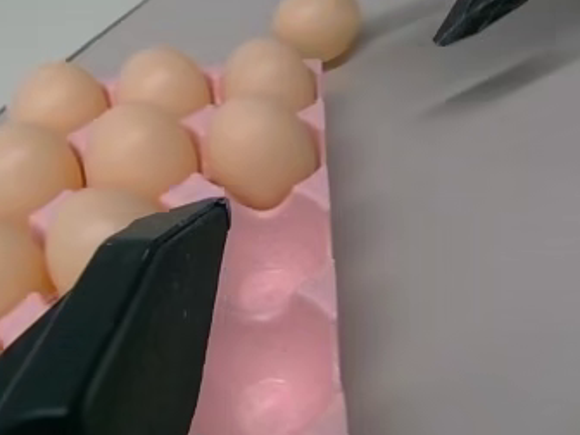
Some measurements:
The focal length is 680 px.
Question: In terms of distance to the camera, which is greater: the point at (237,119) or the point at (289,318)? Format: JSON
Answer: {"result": "point at (237,119)"}

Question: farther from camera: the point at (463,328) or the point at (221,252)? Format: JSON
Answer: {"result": "point at (463,328)"}

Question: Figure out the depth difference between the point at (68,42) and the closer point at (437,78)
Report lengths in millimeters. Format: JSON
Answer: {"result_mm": 73}

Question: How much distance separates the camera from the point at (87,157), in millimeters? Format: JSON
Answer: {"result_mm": 252}

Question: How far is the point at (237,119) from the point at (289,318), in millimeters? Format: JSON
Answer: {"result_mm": 75}

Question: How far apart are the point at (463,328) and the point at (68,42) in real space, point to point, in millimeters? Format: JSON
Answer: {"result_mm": 276}

